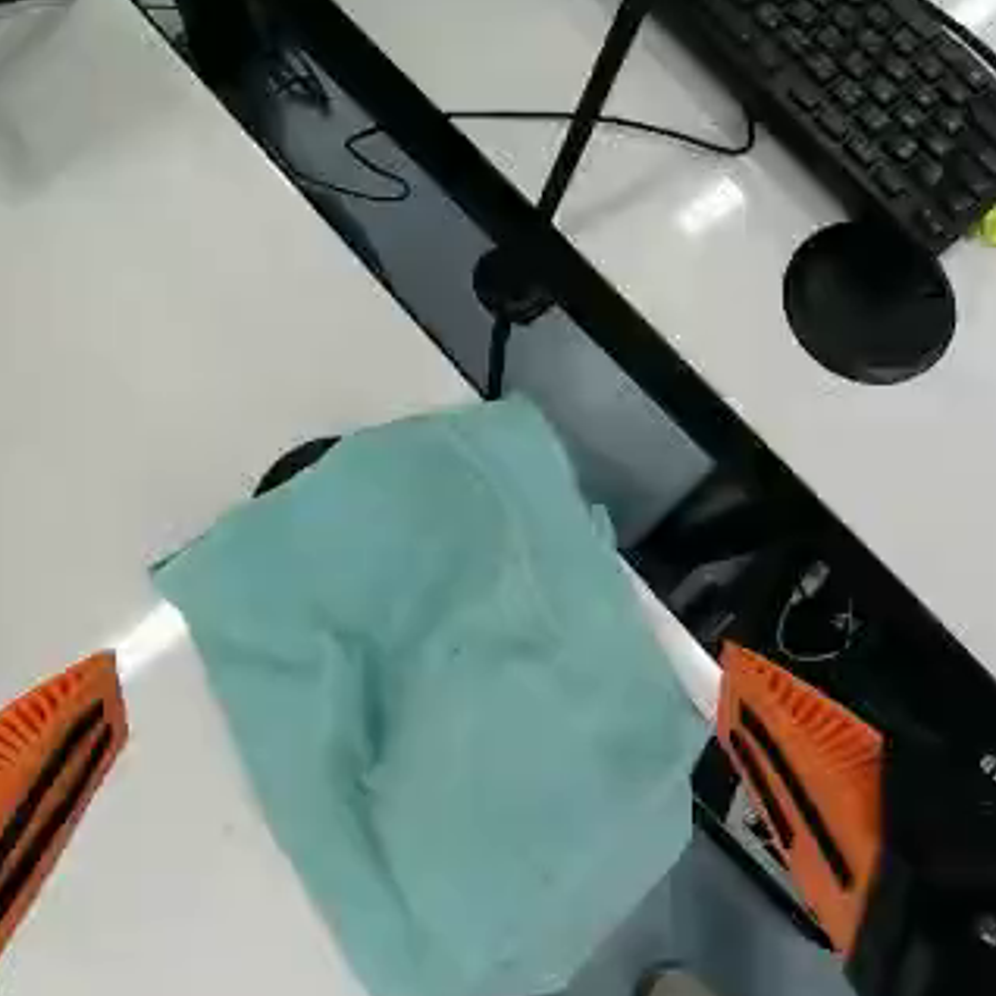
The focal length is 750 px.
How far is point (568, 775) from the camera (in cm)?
31.9
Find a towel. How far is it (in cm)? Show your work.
Location: (440, 693)
Endpoints: (330, 449), (581, 968)
Span in the image = √((581 - 330)² + (968 - 449)²) = 577 px
Real span ≈ 24.7 cm
Distance = focal length · real span / span in the image = 750 · 24.7 / 577 = 32.1 cm
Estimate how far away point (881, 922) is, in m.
0.115
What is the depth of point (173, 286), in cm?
38.4
